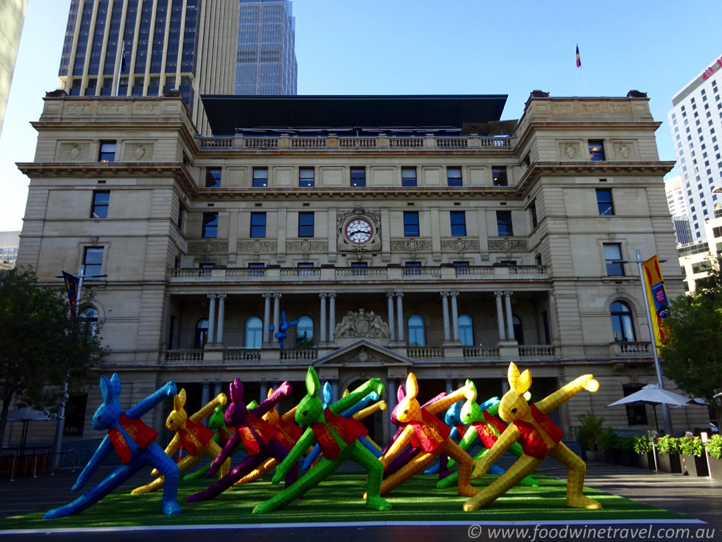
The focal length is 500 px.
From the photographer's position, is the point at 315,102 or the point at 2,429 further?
the point at 315,102

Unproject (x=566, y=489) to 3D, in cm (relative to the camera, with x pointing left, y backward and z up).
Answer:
(-537, -1316, -569)

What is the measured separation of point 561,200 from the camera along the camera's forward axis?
33875 mm

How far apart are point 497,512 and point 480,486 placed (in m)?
4.62

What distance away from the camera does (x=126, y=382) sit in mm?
30422

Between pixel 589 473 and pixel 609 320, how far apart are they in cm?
1594

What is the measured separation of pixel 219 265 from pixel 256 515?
24331 mm

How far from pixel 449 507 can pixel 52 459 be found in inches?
811

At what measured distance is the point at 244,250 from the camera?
119ft

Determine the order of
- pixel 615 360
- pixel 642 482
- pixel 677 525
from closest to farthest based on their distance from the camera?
pixel 677 525 < pixel 642 482 < pixel 615 360

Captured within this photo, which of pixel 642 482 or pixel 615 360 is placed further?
pixel 615 360

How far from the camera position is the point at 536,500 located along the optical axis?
12.8 m

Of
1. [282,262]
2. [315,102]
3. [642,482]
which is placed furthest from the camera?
[315,102]

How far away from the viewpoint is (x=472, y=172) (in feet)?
126

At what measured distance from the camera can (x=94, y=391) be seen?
3038 cm

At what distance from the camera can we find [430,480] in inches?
695

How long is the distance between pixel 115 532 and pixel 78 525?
4.00 feet

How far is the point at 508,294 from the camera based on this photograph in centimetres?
3303

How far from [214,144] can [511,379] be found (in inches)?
1328

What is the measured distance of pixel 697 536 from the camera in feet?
30.2

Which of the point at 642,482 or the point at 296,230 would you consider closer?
the point at 642,482

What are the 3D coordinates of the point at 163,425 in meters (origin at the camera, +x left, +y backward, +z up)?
(12.19, -31.11, -9.52)

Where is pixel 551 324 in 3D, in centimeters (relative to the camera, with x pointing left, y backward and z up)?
(-1245, -3294, -352)
